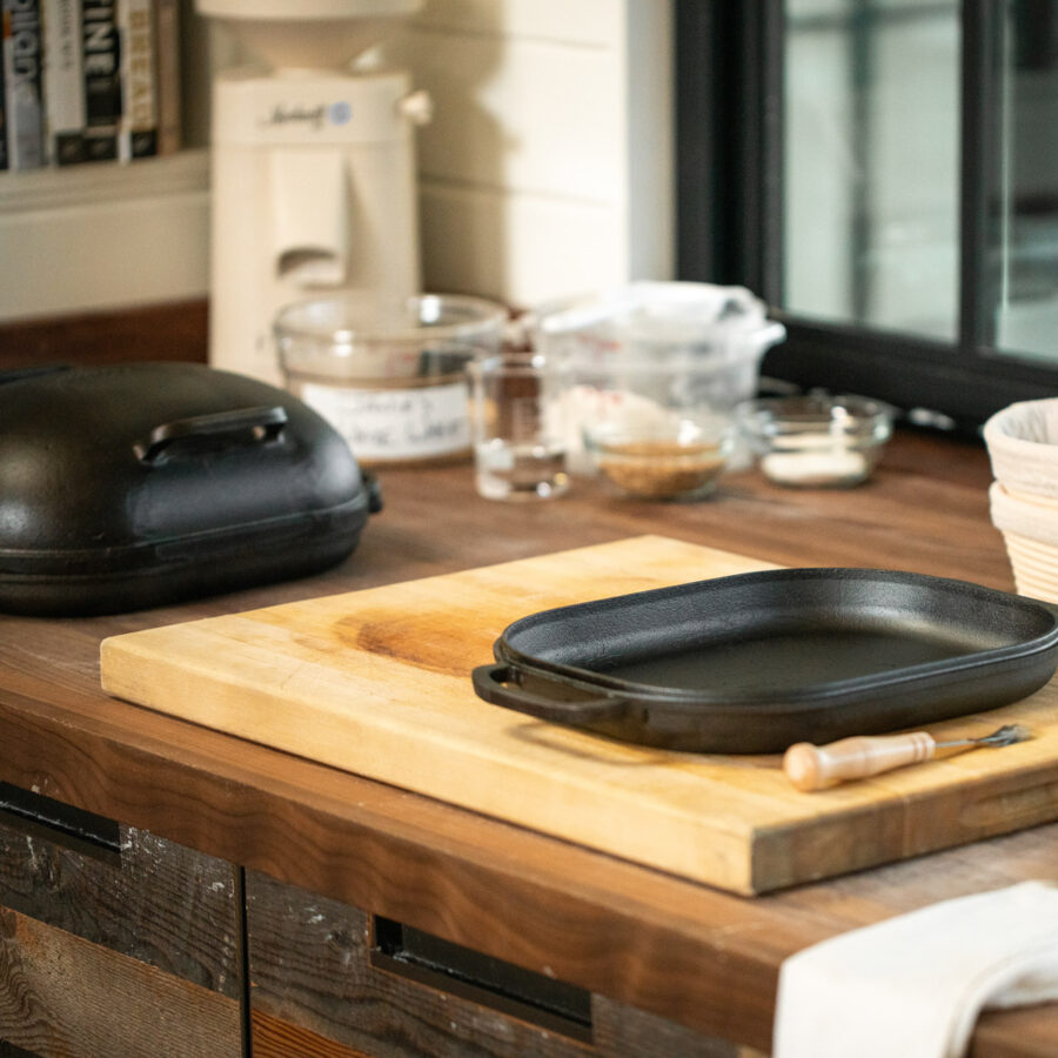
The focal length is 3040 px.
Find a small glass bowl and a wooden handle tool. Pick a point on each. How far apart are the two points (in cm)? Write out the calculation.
Small glass bowl: pixel (816, 439), depth ≈ 257.3 cm
Wooden handle tool: pixel (877, 755), depth ≈ 180.4 cm
Offset in the image plane ≈ 21.4 cm
Depth offset = 257.3 − 180.4 = 76.9 cm
Distance = √(offset in the image plane² + depth offset²) = √(21.4² + 76.9²) = 79.8 cm
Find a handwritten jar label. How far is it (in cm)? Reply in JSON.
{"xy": [395, 419], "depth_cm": 266.8}
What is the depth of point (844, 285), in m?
2.939
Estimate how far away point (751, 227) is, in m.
2.910
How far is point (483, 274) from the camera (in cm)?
309.2
